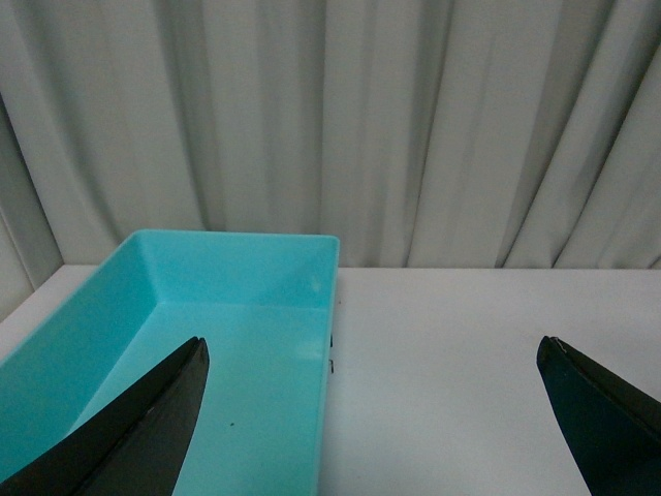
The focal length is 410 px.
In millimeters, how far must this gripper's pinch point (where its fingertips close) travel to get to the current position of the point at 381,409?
324

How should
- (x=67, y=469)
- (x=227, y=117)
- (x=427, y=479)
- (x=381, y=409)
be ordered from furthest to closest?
(x=227, y=117) > (x=381, y=409) > (x=427, y=479) > (x=67, y=469)

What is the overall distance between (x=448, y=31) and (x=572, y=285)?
1.251 feet

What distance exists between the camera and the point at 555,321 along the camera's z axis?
0.511m

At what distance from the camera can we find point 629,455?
7.5 centimetres

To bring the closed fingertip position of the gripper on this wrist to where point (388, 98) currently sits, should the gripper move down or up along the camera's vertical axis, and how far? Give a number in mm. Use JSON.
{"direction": "up", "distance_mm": 200}

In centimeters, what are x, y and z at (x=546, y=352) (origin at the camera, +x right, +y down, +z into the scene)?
(5.2, 2.4, 9.9)

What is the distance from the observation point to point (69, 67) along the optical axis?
46.1cm

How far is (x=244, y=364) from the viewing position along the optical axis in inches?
17.17

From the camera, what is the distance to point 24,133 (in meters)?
0.485

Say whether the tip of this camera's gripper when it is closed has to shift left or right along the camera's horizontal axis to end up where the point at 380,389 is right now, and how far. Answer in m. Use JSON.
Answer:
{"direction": "right", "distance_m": 0.042}

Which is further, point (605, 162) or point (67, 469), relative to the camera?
point (605, 162)

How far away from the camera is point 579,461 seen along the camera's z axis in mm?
87

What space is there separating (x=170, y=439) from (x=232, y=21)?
1.468 ft

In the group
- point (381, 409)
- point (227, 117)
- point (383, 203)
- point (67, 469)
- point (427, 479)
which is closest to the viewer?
point (67, 469)

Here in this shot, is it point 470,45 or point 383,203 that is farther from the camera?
point 383,203

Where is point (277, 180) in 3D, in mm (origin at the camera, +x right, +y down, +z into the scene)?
(-67, -94, 526)

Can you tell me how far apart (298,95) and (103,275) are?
29.0cm

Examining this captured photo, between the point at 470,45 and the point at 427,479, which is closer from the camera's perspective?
the point at 427,479

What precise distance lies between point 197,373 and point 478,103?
18.33 inches

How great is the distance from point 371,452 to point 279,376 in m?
0.119

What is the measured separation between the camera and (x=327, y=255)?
0.473 m

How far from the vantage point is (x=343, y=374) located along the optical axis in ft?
1.416

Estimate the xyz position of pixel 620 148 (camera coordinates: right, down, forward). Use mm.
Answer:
(351, -128, 495)

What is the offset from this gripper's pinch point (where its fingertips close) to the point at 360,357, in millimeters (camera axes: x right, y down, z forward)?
(25, 92, 352)

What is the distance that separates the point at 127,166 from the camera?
0.520 meters

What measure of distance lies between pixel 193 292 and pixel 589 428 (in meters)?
0.485
